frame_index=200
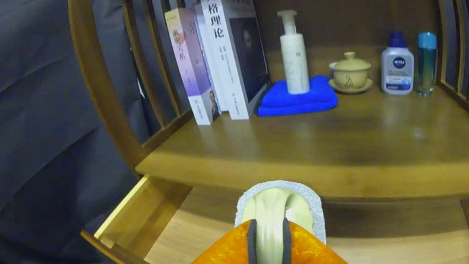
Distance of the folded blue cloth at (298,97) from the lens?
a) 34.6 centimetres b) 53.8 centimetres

a

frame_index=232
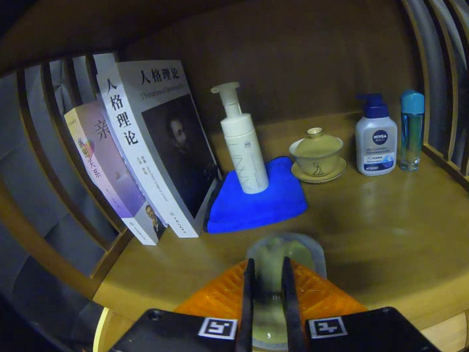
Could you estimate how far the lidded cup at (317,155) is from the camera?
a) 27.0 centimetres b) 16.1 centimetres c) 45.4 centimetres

a

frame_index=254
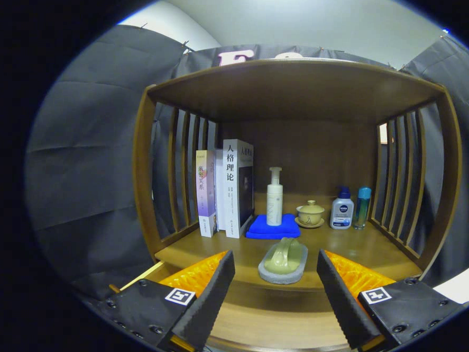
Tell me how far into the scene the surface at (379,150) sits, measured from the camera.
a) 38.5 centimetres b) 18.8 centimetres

a

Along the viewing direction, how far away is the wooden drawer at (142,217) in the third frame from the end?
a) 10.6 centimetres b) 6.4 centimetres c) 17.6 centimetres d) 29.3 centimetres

d

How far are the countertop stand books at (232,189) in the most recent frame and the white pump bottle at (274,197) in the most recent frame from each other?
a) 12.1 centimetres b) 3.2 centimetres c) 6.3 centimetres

a

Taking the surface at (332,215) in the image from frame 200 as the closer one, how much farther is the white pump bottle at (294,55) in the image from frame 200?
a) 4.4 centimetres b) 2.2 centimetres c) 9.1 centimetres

c

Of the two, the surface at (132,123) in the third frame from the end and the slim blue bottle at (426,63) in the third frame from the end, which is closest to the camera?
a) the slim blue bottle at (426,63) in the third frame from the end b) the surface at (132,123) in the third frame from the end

a

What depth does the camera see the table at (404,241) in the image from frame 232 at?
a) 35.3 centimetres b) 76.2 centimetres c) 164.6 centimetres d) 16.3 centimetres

d

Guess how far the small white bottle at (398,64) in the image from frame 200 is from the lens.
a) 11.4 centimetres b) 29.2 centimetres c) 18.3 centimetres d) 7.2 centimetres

b

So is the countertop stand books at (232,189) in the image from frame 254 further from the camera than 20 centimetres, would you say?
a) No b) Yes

b

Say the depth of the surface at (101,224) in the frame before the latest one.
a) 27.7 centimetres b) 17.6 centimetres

a

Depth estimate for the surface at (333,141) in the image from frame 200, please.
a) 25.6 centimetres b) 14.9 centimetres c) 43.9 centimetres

a

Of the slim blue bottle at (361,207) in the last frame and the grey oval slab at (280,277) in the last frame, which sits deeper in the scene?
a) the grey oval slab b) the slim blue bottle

b

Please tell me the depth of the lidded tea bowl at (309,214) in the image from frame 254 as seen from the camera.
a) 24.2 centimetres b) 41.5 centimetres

b

